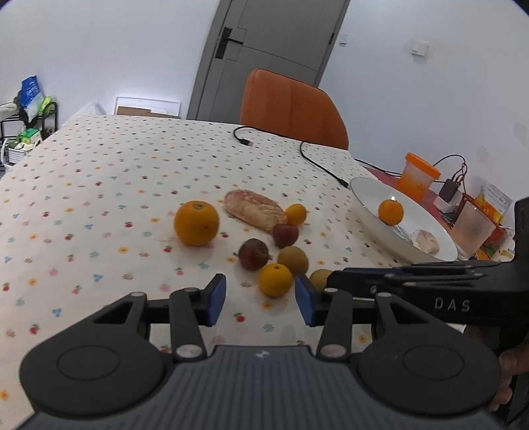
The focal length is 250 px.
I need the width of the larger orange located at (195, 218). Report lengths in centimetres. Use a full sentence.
The larger orange located at (195, 218) is approximately 4 cm in width.
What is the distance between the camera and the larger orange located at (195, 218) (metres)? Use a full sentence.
Seen from the camera, the larger orange located at (195, 218) lies at a depth of 0.19 m.
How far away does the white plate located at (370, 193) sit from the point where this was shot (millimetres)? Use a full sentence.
From the viewpoint of this photo, the white plate located at (370, 193) is 386 mm away.
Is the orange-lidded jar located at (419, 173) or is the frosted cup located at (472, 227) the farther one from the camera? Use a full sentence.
Comparing the frosted cup located at (472, 227) and the orange-lidded jar located at (419, 173), the more distant object is the orange-lidded jar.
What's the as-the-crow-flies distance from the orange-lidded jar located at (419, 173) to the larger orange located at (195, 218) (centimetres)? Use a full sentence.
The distance separating the orange-lidded jar located at (419, 173) and the larger orange located at (195, 218) is roughly 53 cm.
